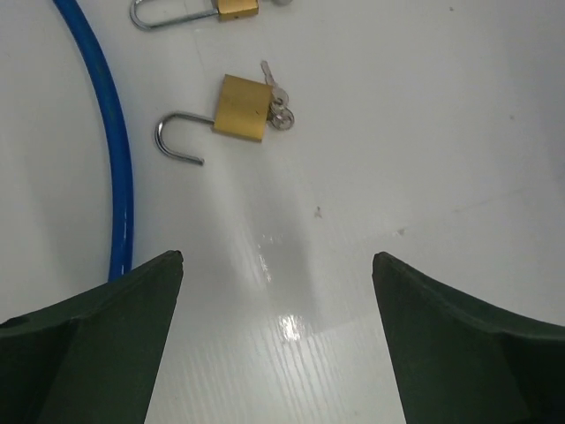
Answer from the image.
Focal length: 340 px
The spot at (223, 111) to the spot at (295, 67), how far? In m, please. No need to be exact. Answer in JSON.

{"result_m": 0.06}

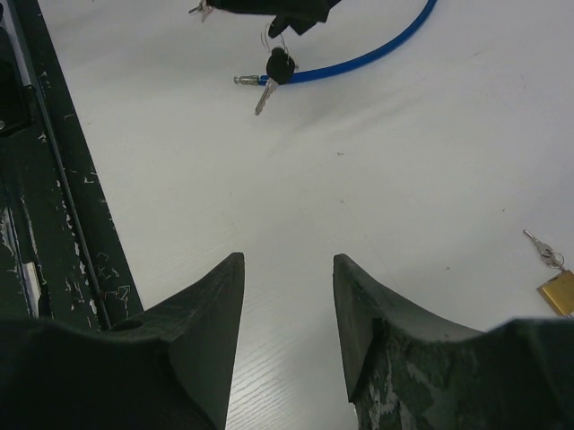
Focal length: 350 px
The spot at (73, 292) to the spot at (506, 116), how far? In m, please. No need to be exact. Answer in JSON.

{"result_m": 0.53}

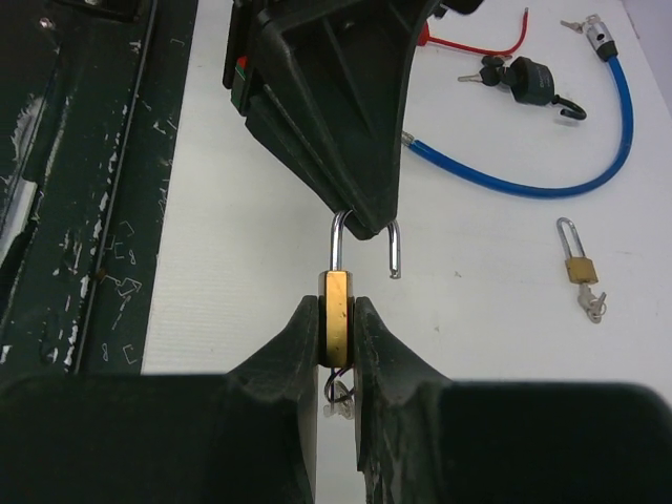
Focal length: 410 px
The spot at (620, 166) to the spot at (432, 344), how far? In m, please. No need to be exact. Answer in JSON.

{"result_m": 0.39}

